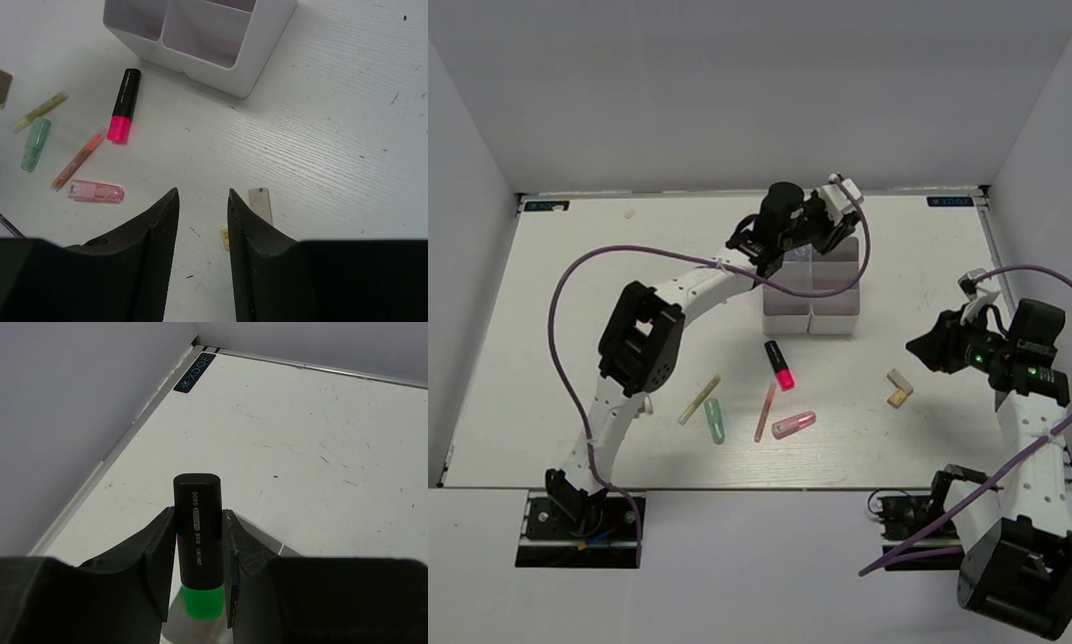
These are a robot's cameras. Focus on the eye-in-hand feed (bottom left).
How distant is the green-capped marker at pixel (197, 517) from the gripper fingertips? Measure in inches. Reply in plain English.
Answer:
The separation between the fingertips and the green-capped marker at pixel (197, 517) measures 0.6 inches.
